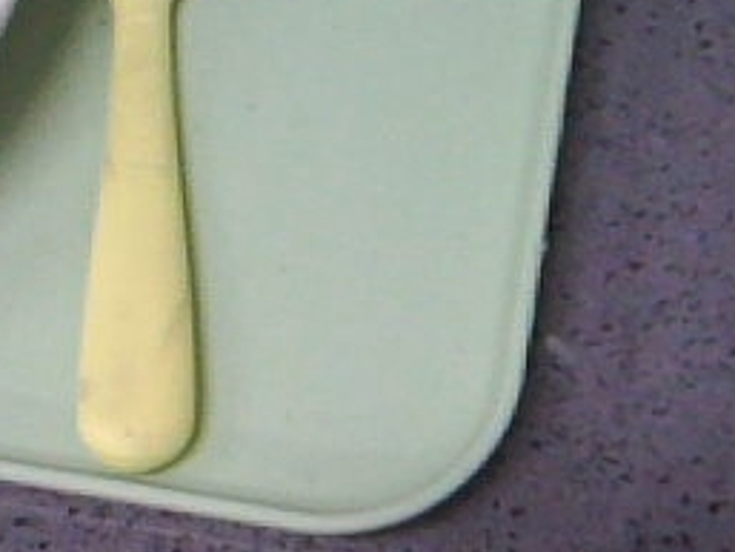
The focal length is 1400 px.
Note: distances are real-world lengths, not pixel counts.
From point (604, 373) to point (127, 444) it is 0.090 m.
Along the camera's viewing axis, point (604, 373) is 0.269 m out.
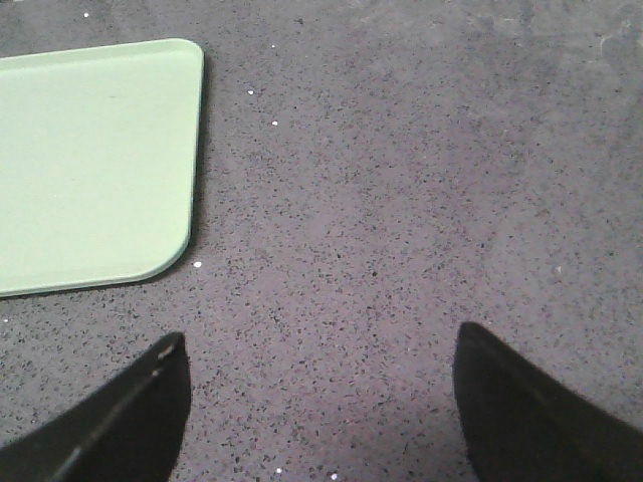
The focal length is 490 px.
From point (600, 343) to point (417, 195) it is 0.145 m.
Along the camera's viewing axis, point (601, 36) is 0.450 m out.
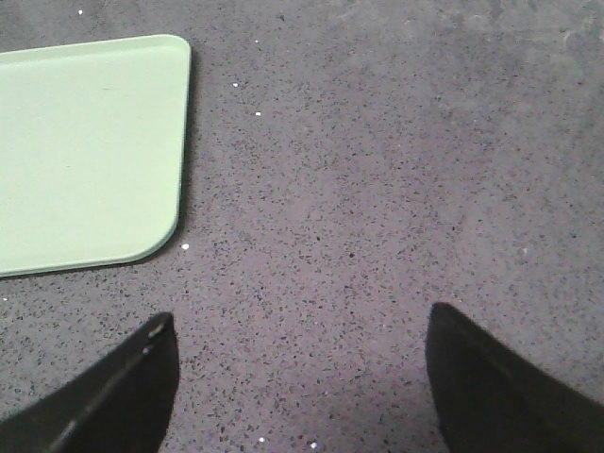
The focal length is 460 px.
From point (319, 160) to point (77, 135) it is 0.213 m.
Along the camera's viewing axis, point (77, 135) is 0.408 m out.
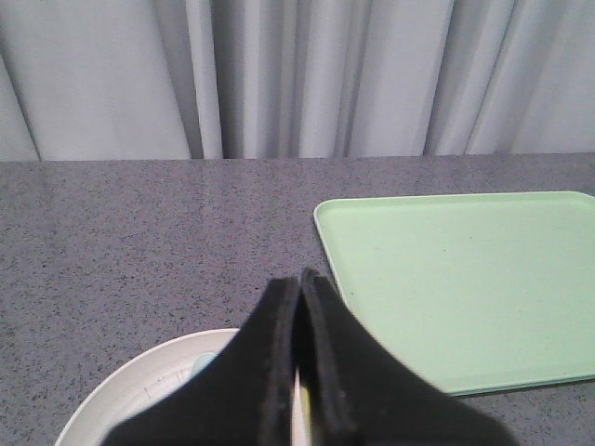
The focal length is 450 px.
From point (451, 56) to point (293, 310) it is 0.638 m.
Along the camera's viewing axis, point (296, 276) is 0.447 m out.
